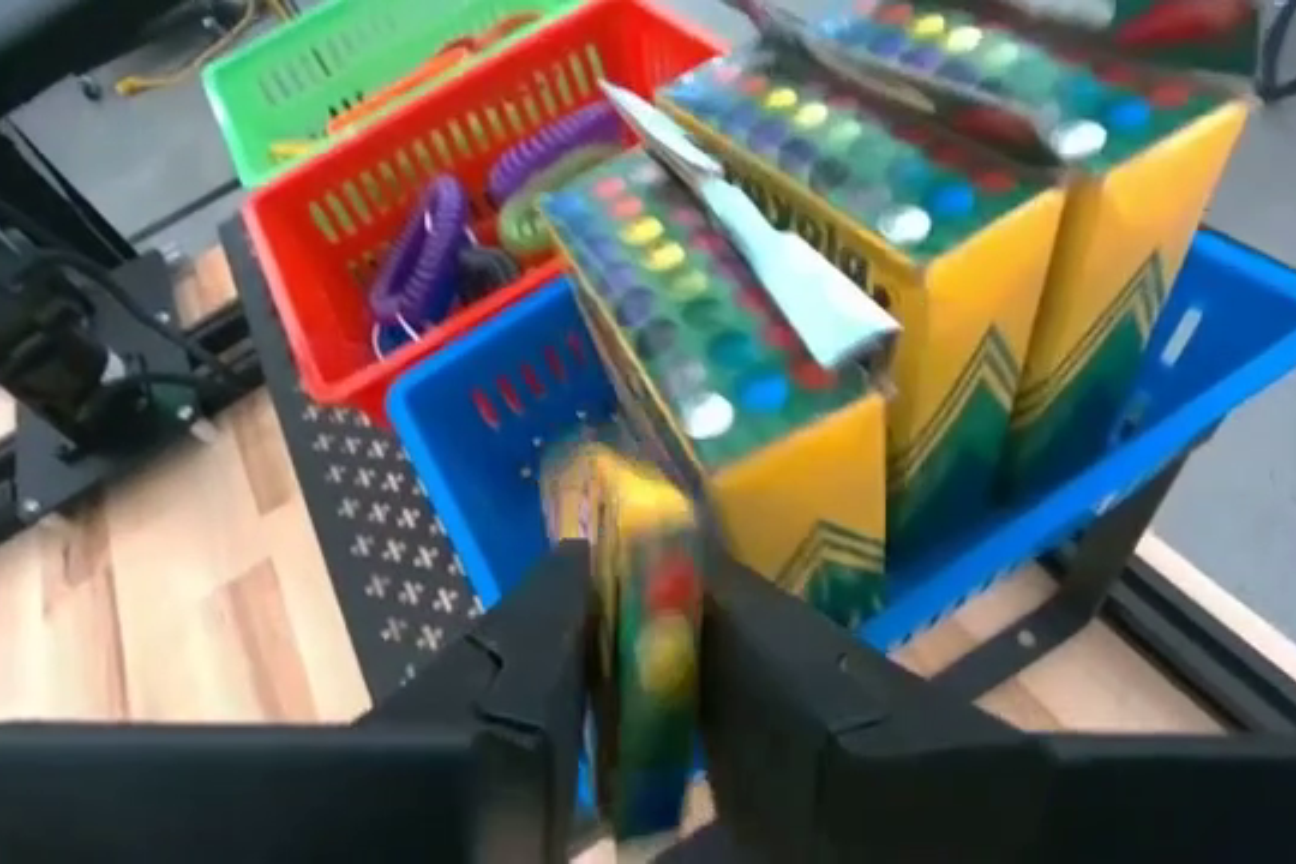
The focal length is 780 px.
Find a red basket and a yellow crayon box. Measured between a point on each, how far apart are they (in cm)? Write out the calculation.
Red basket: pixel (325, 217), depth ≈ 26.9 cm
Yellow crayon box: pixel (757, 423), depth ≈ 9.8 cm
Gap in the image plane ≈ 13.2 cm
Depth gap = 26.9 - 9.8 = 17.1 cm
Distance = √(gap in the image plane² + depth gap²) = √(13.2² + 17.1²) = 21.6 cm
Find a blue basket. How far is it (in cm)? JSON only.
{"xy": [1254, 315], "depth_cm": 13.6}
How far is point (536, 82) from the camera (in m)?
0.274
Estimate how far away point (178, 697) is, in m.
0.387
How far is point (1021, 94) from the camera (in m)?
0.118
